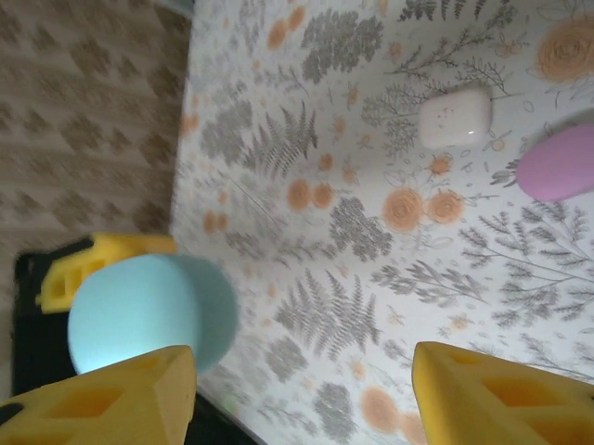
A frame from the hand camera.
**The white case at x=455, y=117 lands on which side, right or left, if the image is flipped side-to-side?
a: left
b: right**
a

**Which image direction, right or left, takes a centred tool toward the white case at x=455, y=117?
a: left
b: right**
b

